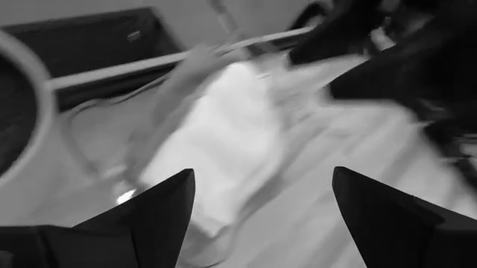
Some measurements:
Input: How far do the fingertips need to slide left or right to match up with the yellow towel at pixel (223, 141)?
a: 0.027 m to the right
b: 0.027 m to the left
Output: b: 0.027 m to the left
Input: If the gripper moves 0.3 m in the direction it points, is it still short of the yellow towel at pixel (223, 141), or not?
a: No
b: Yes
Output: a: No
